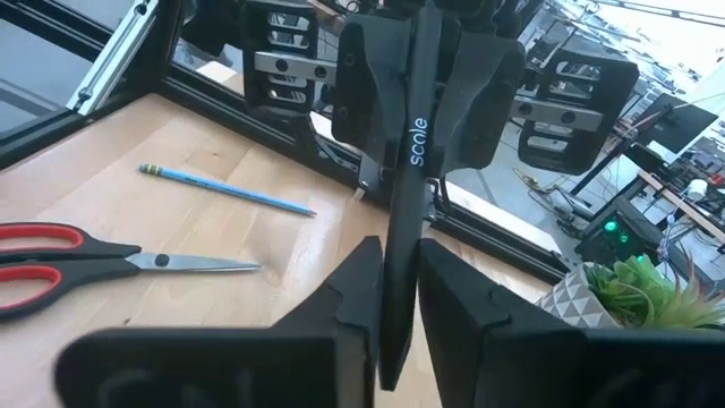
Q: If you crop this photo from the top edge downward, is the thin blue pen at pixel (x=150, y=169) the last of the two to be cut away, compared with the scissors at pixel (x=94, y=261)?
A: no
Q: Trimming the image upward from its lower edge, which of the thin blue pen at pixel (x=150, y=169) or the scissors at pixel (x=94, y=261) is the first to be trimmed off?
A: the scissors
